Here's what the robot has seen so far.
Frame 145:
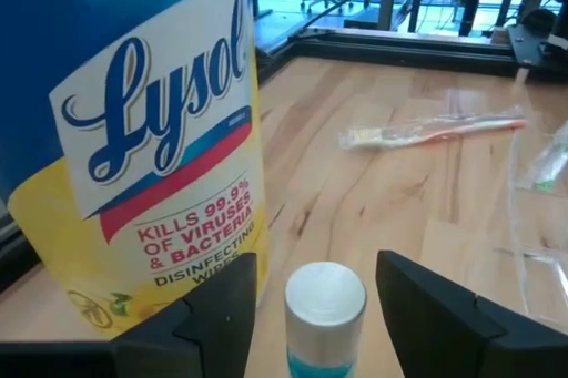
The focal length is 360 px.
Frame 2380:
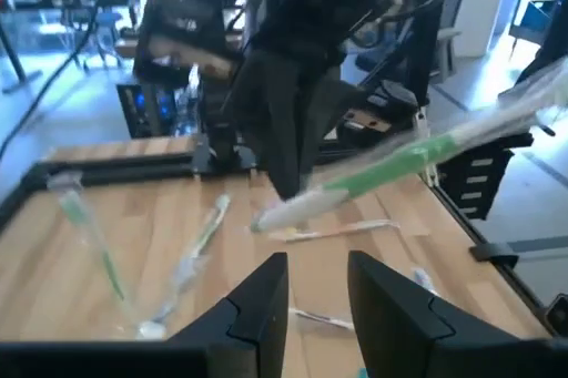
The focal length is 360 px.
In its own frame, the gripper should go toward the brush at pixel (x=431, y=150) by 4.9 cm right and 2.3 cm up.
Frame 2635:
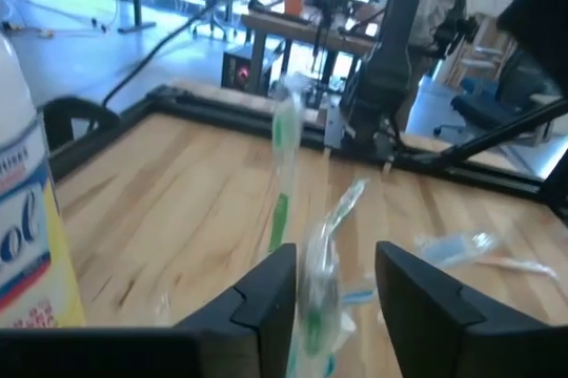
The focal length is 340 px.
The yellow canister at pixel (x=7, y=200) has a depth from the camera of 14.4 cm.
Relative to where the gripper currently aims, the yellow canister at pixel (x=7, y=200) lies 13.9 cm left and 0.3 cm up.
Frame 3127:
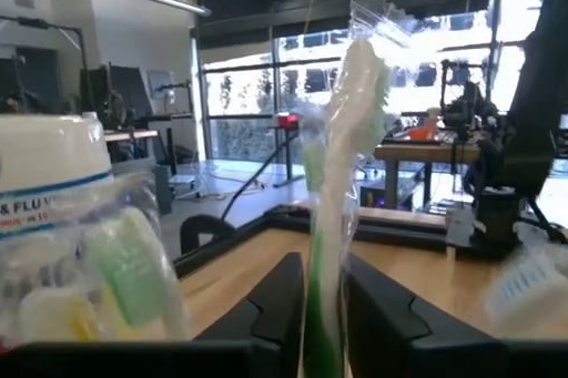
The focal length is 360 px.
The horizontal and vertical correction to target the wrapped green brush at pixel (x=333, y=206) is 0.2 cm right and 2.1 cm up.
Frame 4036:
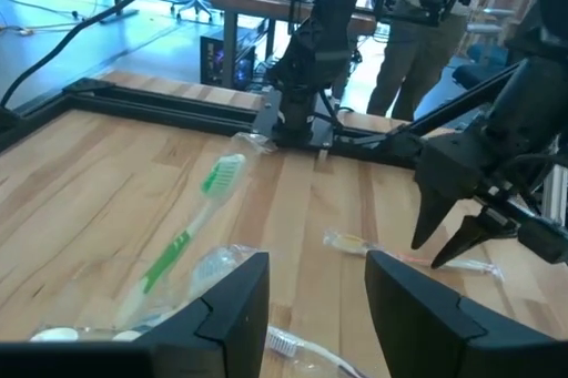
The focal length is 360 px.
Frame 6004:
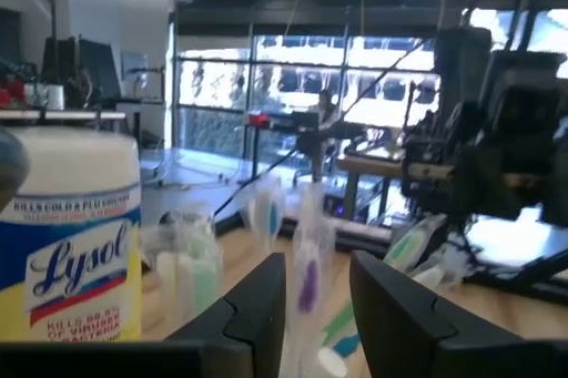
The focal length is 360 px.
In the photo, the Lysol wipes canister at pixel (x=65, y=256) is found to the left of the gripper.
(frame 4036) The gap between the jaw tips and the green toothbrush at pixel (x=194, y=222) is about 13.5 cm.
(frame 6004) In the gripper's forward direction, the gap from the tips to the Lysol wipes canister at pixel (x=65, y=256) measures 11.5 cm.
